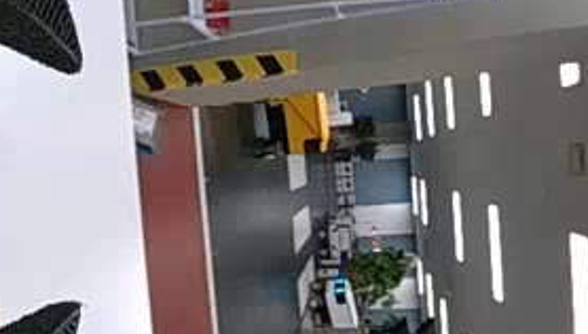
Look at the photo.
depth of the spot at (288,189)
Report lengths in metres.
6.706 metres
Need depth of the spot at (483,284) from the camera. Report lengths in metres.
6.965 metres
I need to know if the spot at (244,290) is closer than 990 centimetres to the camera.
yep
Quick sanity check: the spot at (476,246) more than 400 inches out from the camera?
nope
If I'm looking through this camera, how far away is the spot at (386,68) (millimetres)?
2248 millimetres
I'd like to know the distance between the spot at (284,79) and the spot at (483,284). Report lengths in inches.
233.3 inches
